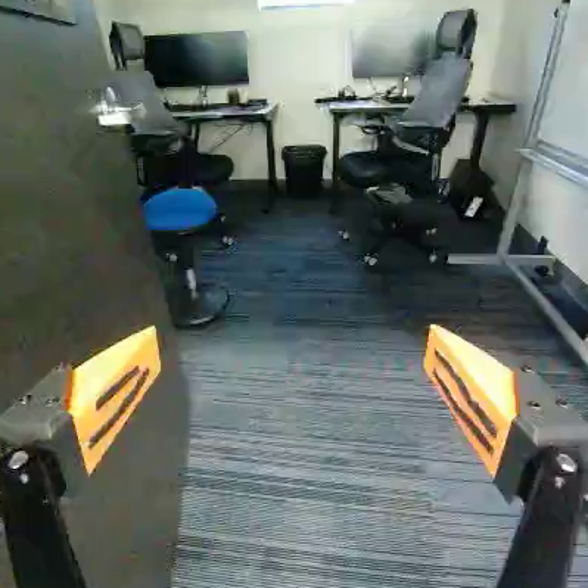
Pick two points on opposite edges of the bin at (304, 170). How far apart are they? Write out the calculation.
Actual size ≈ 43.0 cm
Edge pixels: (304, 145), (304, 196)
Apparent size = 196 - 145 = 51 px
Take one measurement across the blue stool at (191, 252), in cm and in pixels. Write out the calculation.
Actual size ≈ 60.9 cm
Edge pixels: (174, 188), (210, 320)
Apparent size = sqrt((210 - 174)^2 + (320 - 188)^2) = 137 px
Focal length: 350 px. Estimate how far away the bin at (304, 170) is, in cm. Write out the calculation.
Distance = focal length * actual size / apparent size = 350 * 43.0 / 51 = 295.1 cm
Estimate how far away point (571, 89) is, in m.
1.331
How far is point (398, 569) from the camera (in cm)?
82.0
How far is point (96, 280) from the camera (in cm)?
64.4
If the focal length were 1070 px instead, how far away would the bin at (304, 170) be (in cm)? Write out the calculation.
Distance = focal length * actual size / apparent size = 1070 * 43.0 / 51 = 902.2 cm
